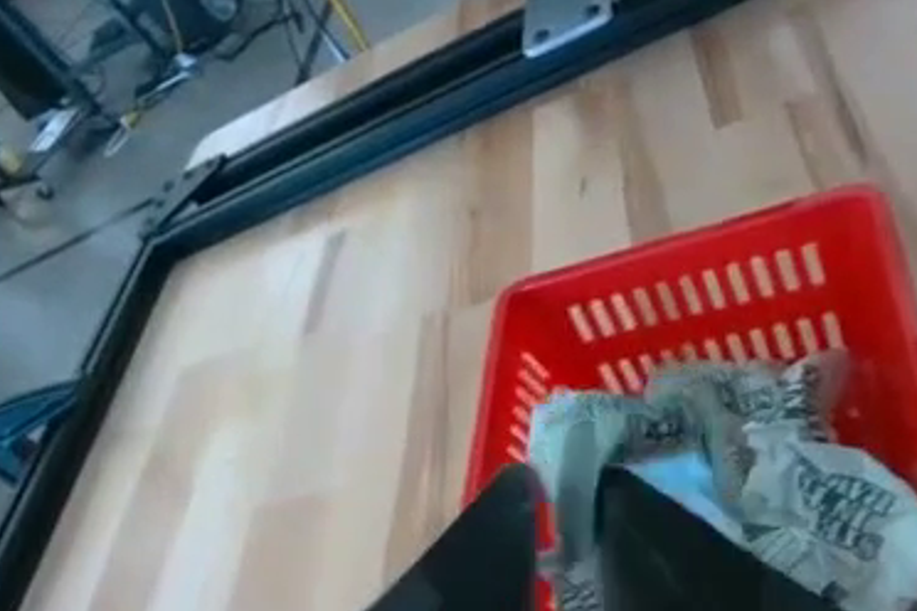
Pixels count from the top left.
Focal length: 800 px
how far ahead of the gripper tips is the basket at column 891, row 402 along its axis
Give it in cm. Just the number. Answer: 8.3
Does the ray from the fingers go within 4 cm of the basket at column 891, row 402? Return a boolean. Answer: false
